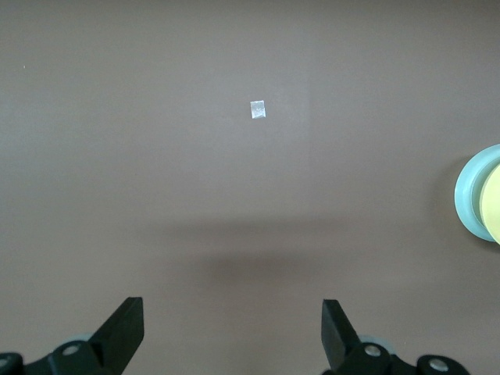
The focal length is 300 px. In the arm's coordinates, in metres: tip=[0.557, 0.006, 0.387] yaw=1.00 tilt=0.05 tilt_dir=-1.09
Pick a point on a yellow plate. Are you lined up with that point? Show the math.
Yellow plate: at (488, 194)
Going straight down, the gripper lands at: (252, 196)
Gap right in the image ≈ 0.315 m
Gap up in the image ≈ 0.019 m
Image right, in the arm's axes = (cos(yaw), sin(yaw)) = (cos(1.00), sin(1.00)) = (0.540, 0.841)
Image up, in the arm's axes = (-sin(yaw), cos(yaw)) = (-0.841, 0.540)
Move = gap right × image right + gap up × image up = 0.315 × (0.540, 0.841) + 0.019 × (-0.841, 0.540) = (0.154, 0.275) m
New position = tip + move = (0.557, 0.006) + (0.154, 0.275) = (0.711, 0.281) m
Length of the move = √(0.154² + 0.275²) = 0.315 m
Lined up (within 0.02 m)? 0.315 ≥ 0.02, so no
